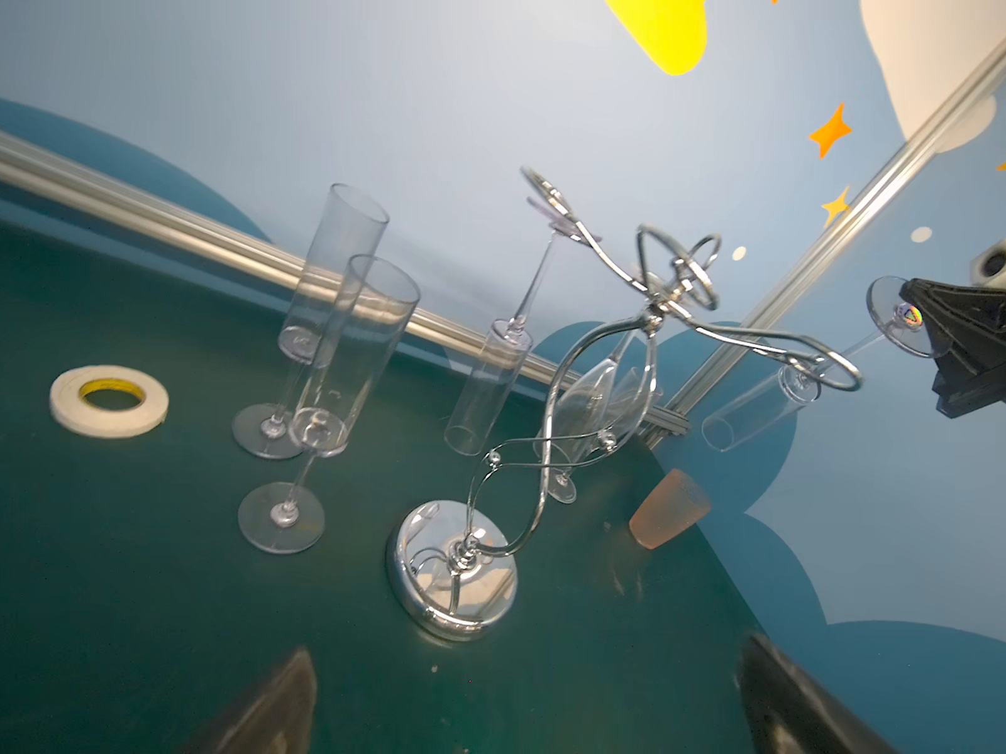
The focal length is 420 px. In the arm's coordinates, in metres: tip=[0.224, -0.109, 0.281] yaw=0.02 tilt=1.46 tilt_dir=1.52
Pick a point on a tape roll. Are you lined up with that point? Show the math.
Tape roll: pixel (90, 420)
Spot straight below the gripper: below the image
Offset right in the image ≈ -0.232 m
Offset up in the image ≈ 0.229 m
Image right, in the arm's axes = (cos(yaw), sin(yaw)) = (cos(0.02), sin(0.02)) = (1.000, 0.020)
Image up, in the arm's axes = (-sin(yaw), cos(yaw)) = (-0.020, 1.000)
Move = offset right × image right + offset up × image up = -0.232 × (1.000, 0.020) + 0.229 × (-0.020, 1.000) = (-0.237, 0.224) m
New position = tip + move = (0.224, -0.109) + (-0.237, 0.224) = (-0.013, 0.115) m
Distance to move = √((-0.237)² + 0.224²) = 0.326 m
Lined up (within 0.02 m)? 0.326 ≥ 0.02, so no
